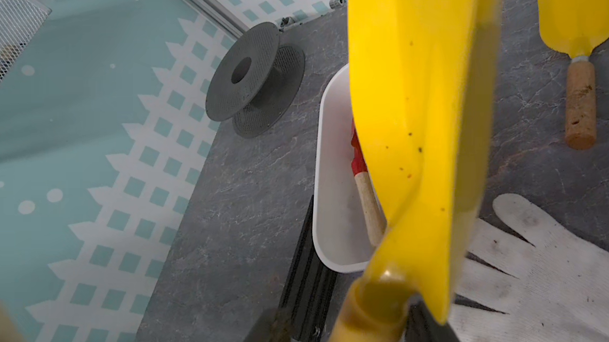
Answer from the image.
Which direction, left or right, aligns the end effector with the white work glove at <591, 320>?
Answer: Right
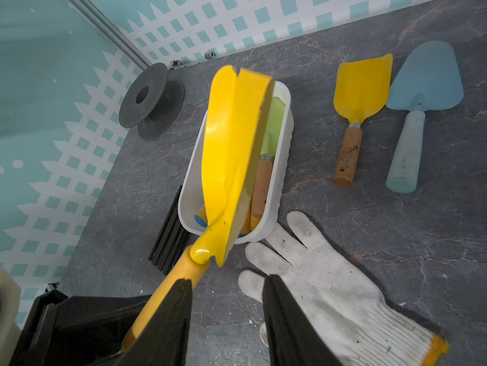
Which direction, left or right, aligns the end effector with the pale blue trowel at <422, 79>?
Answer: Right
